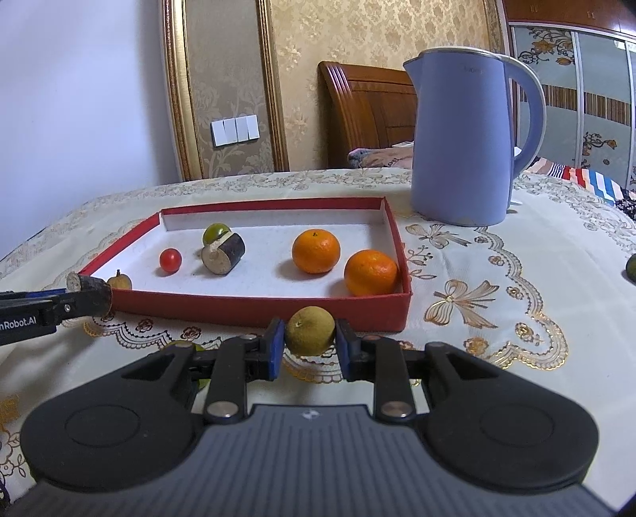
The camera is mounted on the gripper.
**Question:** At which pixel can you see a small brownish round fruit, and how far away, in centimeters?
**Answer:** (310, 331), 12.9 centimeters

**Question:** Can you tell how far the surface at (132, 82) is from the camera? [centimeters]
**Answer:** 78.3

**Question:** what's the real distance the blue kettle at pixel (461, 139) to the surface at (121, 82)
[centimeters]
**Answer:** 106.2

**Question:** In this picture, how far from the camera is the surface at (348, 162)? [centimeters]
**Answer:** 117.1

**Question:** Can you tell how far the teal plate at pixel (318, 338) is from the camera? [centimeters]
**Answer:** can't see any teal plate

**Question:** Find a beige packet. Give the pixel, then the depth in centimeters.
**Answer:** no beige packet visible

